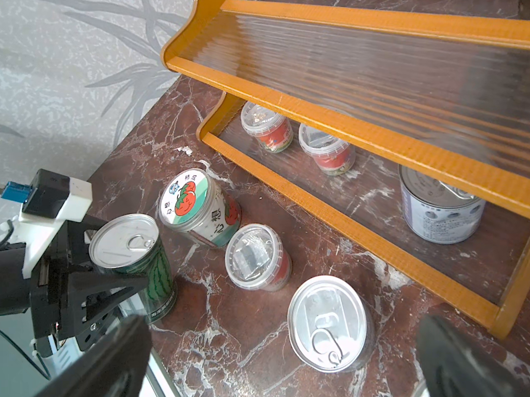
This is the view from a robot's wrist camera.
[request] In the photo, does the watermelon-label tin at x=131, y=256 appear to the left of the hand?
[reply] yes
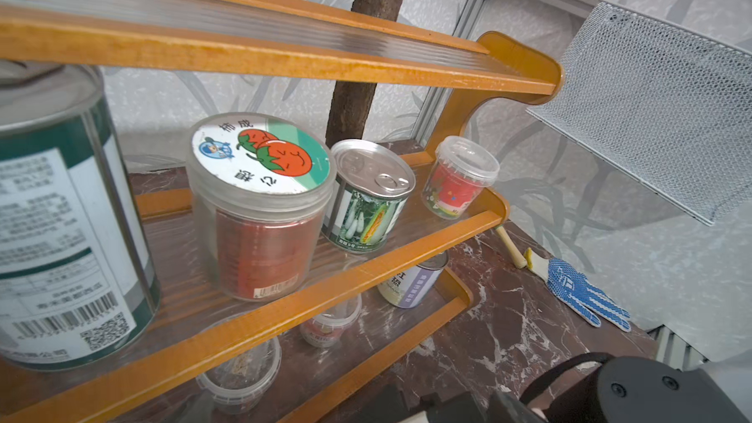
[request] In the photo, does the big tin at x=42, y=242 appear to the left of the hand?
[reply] yes
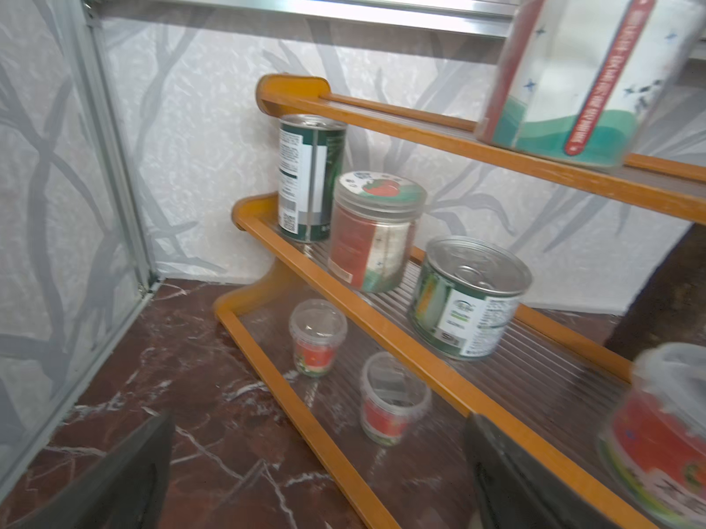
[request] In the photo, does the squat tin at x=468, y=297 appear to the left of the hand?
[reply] no
